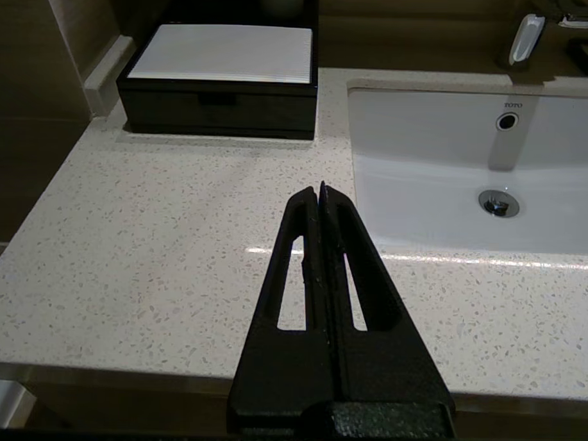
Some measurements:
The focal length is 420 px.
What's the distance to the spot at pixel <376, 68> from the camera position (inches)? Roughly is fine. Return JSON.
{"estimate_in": 24}

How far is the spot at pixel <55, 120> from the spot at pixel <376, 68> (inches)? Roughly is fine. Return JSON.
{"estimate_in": 18}

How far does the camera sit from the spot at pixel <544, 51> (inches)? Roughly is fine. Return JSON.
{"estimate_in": 25}

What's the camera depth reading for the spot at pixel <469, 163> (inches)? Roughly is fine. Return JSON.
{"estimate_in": 27}

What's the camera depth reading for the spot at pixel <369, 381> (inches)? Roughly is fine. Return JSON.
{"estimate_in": 3}

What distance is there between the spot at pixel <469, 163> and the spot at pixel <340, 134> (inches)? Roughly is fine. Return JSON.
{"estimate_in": 11}

